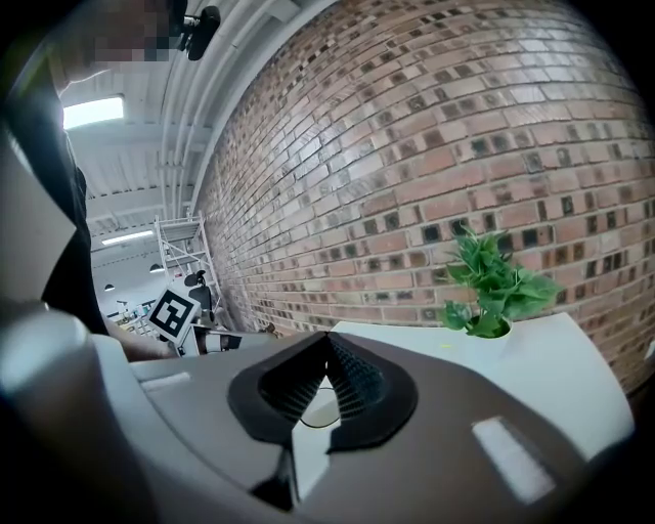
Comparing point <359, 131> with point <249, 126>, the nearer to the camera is point <359, 131>.
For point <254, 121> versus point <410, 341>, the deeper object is point <254, 121>.
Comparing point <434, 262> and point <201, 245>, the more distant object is point <201, 245>.
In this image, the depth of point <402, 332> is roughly 445mm.
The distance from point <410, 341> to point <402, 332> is 54mm.
